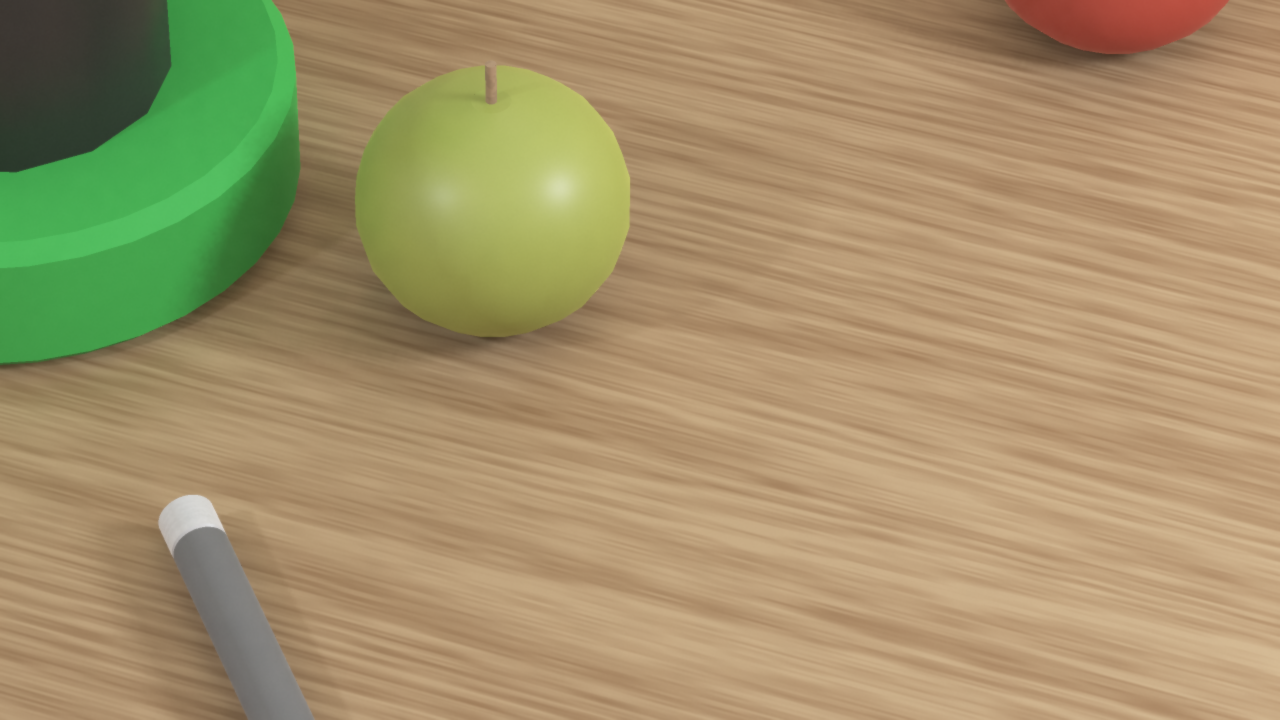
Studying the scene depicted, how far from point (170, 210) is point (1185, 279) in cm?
22.9

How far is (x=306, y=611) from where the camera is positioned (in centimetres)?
110.9

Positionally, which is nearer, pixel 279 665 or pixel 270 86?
pixel 279 665

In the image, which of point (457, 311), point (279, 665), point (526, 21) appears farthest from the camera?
point (526, 21)

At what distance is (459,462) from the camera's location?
1145 millimetres

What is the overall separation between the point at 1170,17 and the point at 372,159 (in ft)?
0.653

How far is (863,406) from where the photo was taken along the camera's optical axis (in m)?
1.160

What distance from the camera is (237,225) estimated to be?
46.31 inches

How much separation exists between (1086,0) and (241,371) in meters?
0.217

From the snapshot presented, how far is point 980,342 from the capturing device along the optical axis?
117.6 centimetres

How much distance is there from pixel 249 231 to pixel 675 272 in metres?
0.097

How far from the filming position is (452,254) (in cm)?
114.2

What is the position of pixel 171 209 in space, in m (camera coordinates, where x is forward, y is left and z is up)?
(1.158, 0.103, 0.033)

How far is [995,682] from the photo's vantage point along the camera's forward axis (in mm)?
1094

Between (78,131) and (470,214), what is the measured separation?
9.3 centimetres

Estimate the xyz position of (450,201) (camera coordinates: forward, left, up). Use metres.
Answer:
(1.139, 0.041, 0.034)

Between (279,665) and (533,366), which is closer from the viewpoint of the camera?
(279,665)

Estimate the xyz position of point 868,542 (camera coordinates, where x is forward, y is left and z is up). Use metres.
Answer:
(1.127, -0.049, -0.039)

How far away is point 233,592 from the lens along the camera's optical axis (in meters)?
1.096

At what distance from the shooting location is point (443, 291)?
1148mm

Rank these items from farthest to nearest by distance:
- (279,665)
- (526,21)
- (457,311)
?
(526,21) > (457,311) > (279,665)

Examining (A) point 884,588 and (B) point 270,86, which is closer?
(A) point 884,588

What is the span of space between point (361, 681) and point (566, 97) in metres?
0.146
